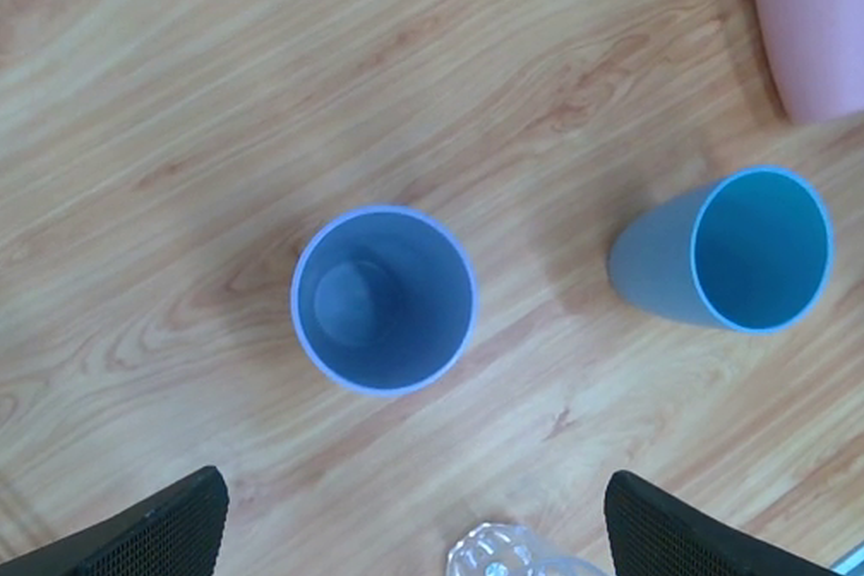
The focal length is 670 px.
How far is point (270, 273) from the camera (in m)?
0.37
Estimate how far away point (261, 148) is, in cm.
35.9
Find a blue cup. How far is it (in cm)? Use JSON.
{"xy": [383, 297], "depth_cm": 37.8}
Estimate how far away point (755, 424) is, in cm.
44.4
